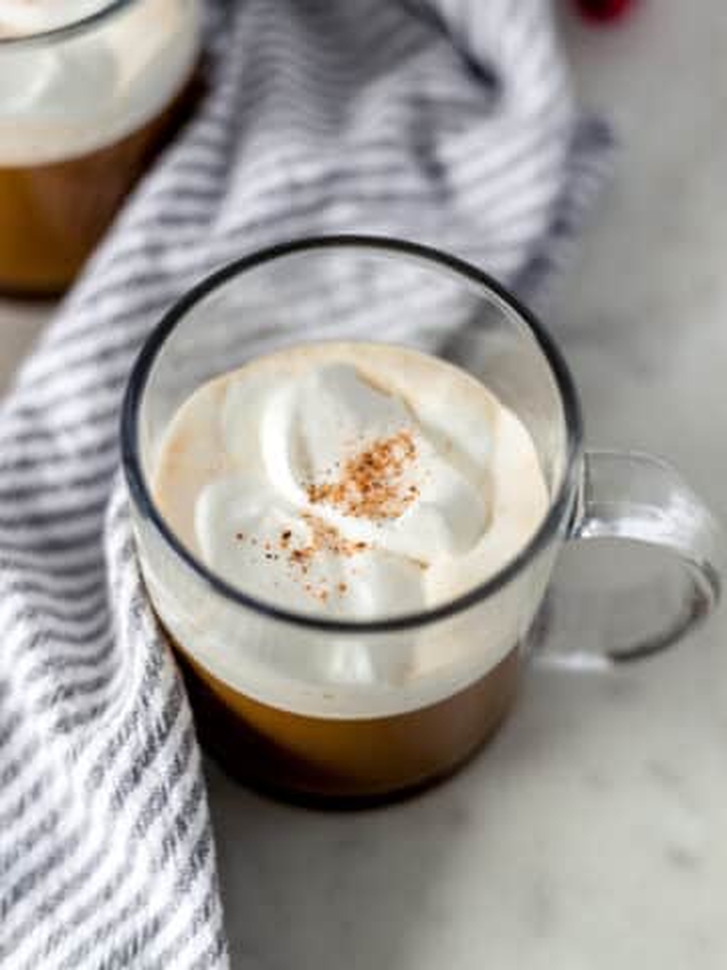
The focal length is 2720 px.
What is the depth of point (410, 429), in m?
0.533
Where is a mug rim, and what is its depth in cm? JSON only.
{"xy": [346, 243], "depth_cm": 53.0}
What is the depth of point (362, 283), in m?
0.581
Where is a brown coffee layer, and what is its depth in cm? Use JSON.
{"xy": [348, 742], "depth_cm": 52.4}
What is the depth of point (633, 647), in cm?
57.3
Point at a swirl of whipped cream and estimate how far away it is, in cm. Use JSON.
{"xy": [334, 496], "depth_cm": 52.2}
